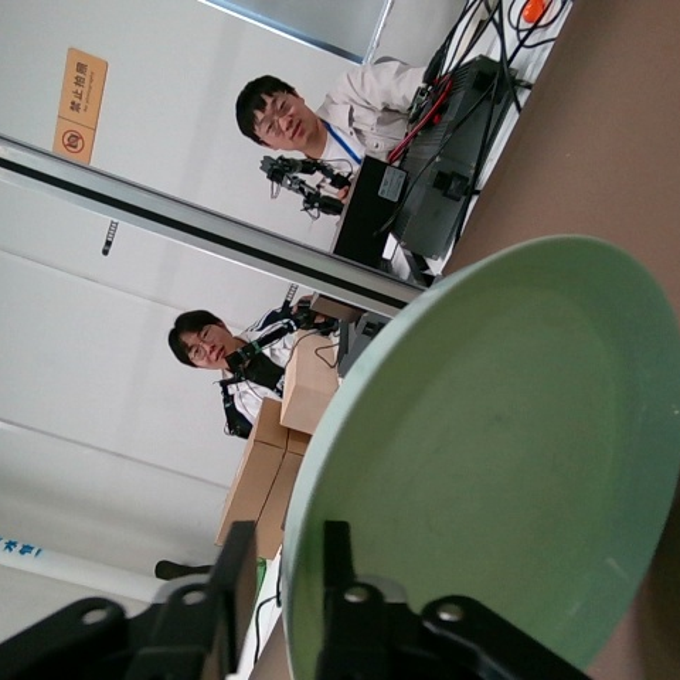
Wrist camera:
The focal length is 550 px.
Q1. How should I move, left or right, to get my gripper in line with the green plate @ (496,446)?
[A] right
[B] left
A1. A

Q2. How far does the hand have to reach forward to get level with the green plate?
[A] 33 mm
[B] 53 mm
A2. A

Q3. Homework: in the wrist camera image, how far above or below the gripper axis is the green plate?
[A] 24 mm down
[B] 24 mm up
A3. B

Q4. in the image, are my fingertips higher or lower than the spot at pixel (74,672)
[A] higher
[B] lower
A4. A

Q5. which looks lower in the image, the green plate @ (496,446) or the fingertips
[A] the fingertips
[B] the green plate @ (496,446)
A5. A

